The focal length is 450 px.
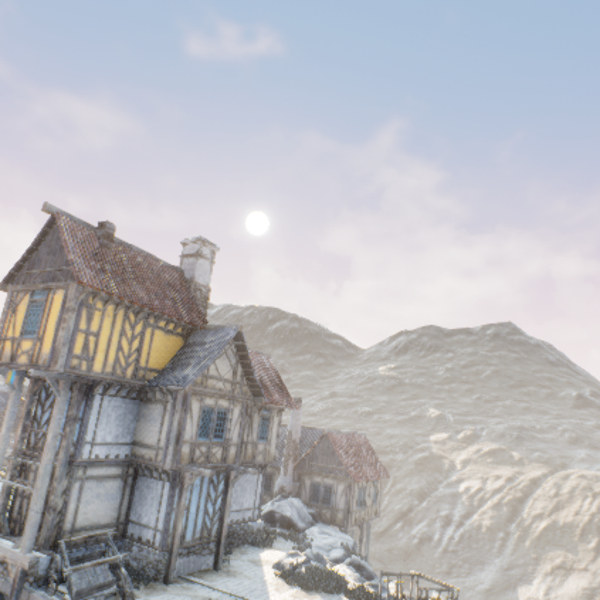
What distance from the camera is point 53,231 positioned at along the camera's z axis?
17538 mm

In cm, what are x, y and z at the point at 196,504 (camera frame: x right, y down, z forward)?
(-419, 834, 1800)

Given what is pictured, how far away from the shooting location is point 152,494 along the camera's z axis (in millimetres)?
17587

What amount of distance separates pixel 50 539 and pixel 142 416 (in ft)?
16.7

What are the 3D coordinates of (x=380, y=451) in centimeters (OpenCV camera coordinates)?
(1284, 2451, 7107)

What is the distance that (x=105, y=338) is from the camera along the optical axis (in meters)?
16.6

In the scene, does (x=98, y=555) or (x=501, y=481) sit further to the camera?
(x=501, y=481)

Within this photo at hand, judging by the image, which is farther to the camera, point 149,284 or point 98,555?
point 149,284

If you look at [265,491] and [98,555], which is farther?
[265,491]

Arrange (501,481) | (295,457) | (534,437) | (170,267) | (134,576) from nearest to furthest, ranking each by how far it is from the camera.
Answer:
(134,576), (170,267), (295,457), (501,481), (534,437)

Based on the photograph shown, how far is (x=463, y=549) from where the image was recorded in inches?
1860

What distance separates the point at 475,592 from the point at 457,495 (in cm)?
1660

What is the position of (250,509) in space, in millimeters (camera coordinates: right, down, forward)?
(-2578, 10974, 23010)

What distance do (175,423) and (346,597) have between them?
9.24 m

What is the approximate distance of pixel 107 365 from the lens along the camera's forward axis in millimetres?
16611

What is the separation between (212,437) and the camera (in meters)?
18.6

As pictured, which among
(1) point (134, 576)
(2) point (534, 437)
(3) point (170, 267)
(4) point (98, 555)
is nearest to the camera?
(4) point (98, 555)

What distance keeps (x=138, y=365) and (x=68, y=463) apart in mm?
4169

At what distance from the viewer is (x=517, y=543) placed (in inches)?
1851

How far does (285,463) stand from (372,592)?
15102 mm

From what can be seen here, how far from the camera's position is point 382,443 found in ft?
246

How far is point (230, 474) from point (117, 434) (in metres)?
4.94

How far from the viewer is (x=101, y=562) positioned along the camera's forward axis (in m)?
13.5
